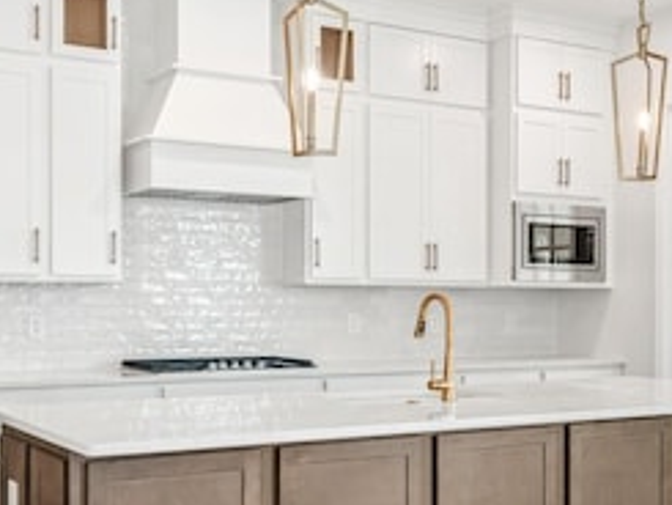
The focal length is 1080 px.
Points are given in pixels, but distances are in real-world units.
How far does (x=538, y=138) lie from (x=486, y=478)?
3264mm

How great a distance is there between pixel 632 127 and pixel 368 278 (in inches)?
78.6

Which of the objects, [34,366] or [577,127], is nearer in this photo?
[34,366]

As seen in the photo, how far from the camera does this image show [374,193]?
5.85m

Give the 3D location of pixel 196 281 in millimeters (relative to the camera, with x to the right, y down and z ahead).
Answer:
(-723, 153, 5598)

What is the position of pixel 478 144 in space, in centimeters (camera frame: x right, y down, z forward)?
(82, -62, 623)

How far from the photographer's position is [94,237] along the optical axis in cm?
504

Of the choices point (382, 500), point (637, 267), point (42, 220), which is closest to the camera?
point (382, 500)

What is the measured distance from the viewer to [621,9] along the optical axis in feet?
20.3

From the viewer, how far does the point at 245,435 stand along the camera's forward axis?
2.82 m

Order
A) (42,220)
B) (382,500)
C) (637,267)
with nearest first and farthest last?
(382,500)
(42,220)
(637,267)

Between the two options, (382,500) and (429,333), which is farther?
(429,333)

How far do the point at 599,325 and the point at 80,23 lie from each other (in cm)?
351

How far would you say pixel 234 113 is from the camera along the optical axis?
518 cm

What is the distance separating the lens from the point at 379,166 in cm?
587

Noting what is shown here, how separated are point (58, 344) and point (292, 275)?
50.1 inches

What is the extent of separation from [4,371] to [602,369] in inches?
133

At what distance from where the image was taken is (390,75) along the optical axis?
234 inches

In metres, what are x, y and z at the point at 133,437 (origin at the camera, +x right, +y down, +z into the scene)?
(-0.51, 0.46, 2.68)

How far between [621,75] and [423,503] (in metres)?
3.95

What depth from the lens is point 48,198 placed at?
194 inches

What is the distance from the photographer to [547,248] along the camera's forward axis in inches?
245

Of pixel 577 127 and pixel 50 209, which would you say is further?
pixel 577 127
